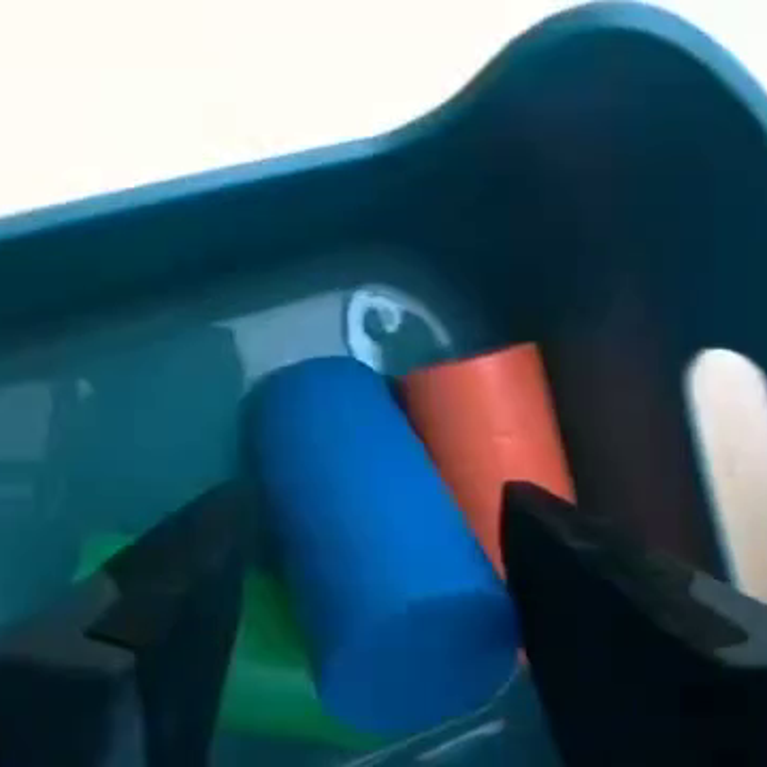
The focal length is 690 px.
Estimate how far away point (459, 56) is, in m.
0.17
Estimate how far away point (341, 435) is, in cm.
12.1
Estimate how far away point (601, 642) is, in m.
0.07
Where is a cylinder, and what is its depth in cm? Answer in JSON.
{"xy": [401, 604], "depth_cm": 8.9}
